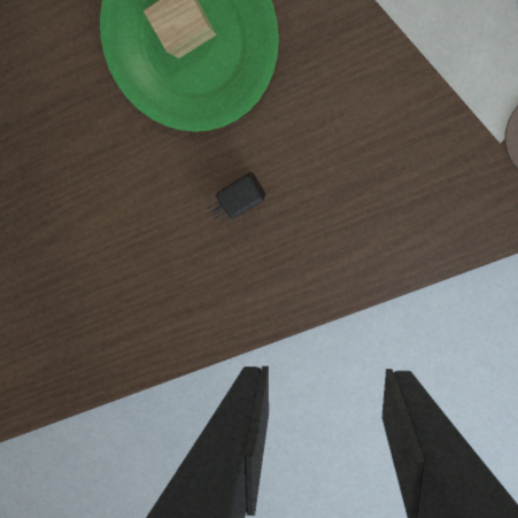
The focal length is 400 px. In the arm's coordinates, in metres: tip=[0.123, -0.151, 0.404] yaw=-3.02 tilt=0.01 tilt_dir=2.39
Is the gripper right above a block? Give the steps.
Block: pixel (179, 22)
Going straight down, the gripper lands at: (310, 200)
Error right in the picture ≈ -0.118 m
Error up in the picture ≈ 0.161 m
Picture right, in the arm's axes = (cos(yaw), sin(yaw)) = (cos(-3.02), sin(-3.02)) = (-0.993, -0.121)
Picture up, in the arm's axes = (-sin(yaw), cos(yaw)) = (0.121, -0.993)
Move = error right × picture right + error up × picture up = -0.118 × (-0.993, -0.121) + 0.161 × (0.121, -0.993) = (0.137, -0.146) m
Target = tip + move = (0.123, -0.151) + (0.137, -0.146) = (0.260, -0.297) m
Distance to move = √(0.137² + (-0.146)²) = 0.200 m
Lined up (within 0.02 m)? 0.200 ≥ 0.02, so no
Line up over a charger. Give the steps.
Charger: pixel (239, 196)
Going straight down, the gripper lands at: (310, 200)
Error right in the picture ≈ -0.070 m
Error up in the picture ≈ 0.009 m
Picture right, in the arm's axes = (cos(yaw), sin(yaw)) = (cos(-3.02), sin(-3.02)) = (-0.993, -0.121)
Picture up, in the arm's axes = (-sin(yaw), cos(yaw)) = (0.121, -0.993)
Move = error right × picture right + error up × picture up = -0.070 × (-0.993, -0.121) + 0.009 × (0.121, -0.993) = (0.071, 0.000) m
Target = tip + move = (0.123, -0.151) + (0.071, 0.000) = (0.194, -0.151) m
Distance to move = √(0.071² + 0.000²) = 0.071 m
Lined up to begin with (within 0.02 m)? 0.071 ≥ 0.02, so no
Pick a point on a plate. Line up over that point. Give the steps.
Plate: pixel (206, 70)
Going straight down, the gripper lands at: (310, 200)
Error right in the picture ≈ -0.105 m
Error up in the picture ≈ 0.127 m
Picture right, in the arm's axes = (cos(yaw), sin(yaw)) = (cos(-3.02), sin(-3.02)) = (-0.993, -0.121)
Picture up, in the arm's axes = (-sin(yaw), cos(yaw)) = (0.121, -0.993)
Move = error right × picture right + error up × picture up = -0.105 × (-0.993, -0.121) + 0.127 × (0.121, -0.993) = (0.120, -0.113) m
Target = tip + move = (0.123, -0.151) + (0.120, -0.113) = (0.243, -0.264) m
Distance to move = √(0.120² + (-0.113)²) = 0.165 m
Lined up to begin with (within 0.02 m)? 0.165 ≥ 0.02, so no
